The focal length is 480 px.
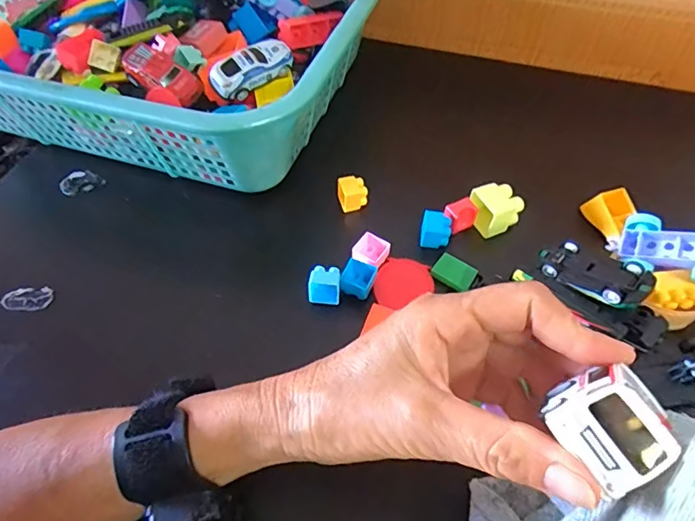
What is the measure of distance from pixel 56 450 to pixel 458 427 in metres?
0.184

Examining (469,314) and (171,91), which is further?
(171,91)

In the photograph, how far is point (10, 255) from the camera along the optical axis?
0.365m

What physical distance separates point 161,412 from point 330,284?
0.138 meters

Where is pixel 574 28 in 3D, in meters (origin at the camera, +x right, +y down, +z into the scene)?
(0.214, -0.220, 0.465)

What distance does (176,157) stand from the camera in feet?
1.213

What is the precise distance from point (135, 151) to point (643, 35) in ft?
1.517

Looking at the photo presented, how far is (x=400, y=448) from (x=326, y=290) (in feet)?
0.500

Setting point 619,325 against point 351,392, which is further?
point 619,325

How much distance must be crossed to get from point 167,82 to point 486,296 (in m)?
0.281

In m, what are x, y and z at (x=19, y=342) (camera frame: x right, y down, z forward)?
(-0.223, 0.056, 0.315)

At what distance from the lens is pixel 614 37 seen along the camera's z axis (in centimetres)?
45.9

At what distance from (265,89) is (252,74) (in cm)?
2.0

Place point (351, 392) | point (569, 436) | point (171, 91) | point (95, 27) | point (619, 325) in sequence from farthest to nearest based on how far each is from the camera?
point (95, 27)
point (171, 91)
point (619, 325)
point (351, 392)
point (569, 436)

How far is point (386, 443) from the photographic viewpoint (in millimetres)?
190

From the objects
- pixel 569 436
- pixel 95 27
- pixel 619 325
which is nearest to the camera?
pixel 569 436

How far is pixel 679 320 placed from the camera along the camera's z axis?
321mm

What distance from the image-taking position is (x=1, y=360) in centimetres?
30.6

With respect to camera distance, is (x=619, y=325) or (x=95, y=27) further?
(x=95, y=27)

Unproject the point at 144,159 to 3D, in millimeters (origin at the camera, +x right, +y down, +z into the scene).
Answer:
(-171, -85, 391)

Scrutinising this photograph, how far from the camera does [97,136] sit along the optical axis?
38.5 cm

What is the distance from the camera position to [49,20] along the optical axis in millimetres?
410

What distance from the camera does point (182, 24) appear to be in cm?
37.0
